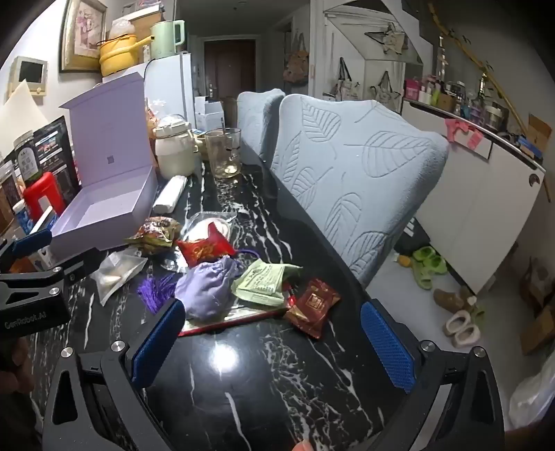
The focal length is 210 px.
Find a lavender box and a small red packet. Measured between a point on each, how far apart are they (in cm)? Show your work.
Lavender box: pixel (114, 201), depth ≈ 42.1 cm
Small red packet: pixel (208, 249), depth ≈ 25.9 cm
Offset in the image plane ≈ 33.2 cm
Depth offset = 42.1 - 25.9 = 16.2 cm
Total distance = √(offset in the image plane² + depth offset²) = √(33.2² + 16.2²) = 36.9 cm
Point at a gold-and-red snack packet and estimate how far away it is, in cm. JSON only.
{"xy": [309, 312], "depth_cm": 21.0}
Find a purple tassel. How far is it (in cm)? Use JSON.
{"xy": [155, 291], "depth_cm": 23.3}
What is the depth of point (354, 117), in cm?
36.1
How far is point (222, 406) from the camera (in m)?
0.145
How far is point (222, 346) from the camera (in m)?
0.193
